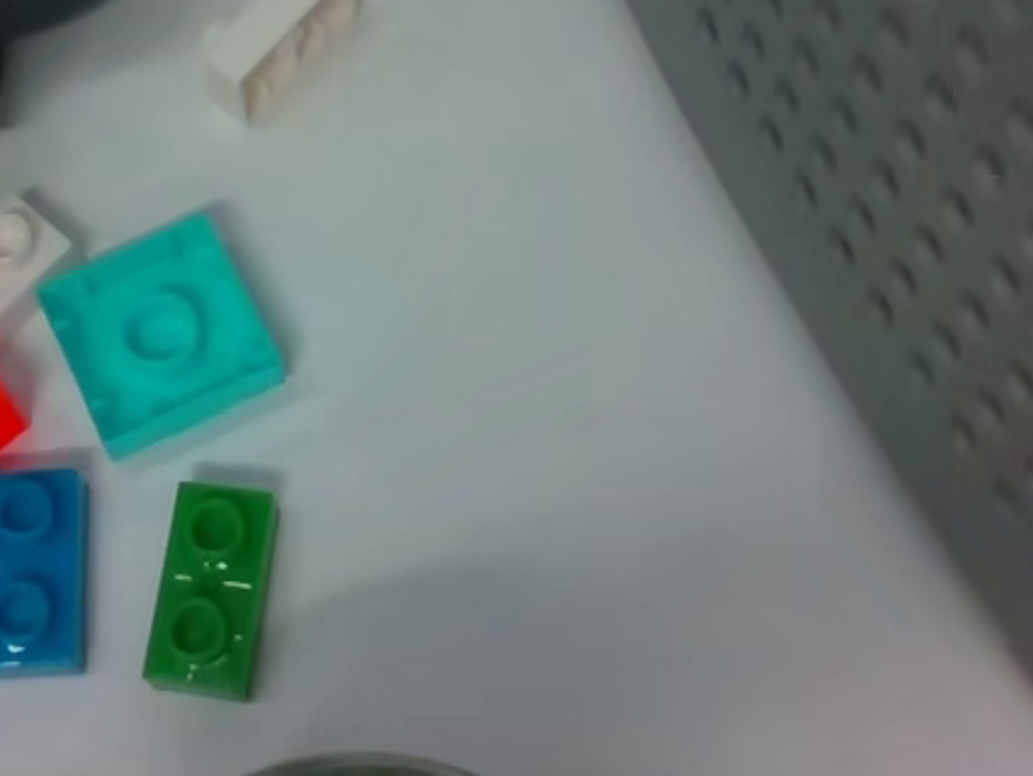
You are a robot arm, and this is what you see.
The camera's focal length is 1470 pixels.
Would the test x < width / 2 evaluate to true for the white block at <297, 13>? yes
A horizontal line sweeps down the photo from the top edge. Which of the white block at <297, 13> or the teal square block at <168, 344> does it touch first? the white block
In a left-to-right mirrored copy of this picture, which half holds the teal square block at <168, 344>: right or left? right
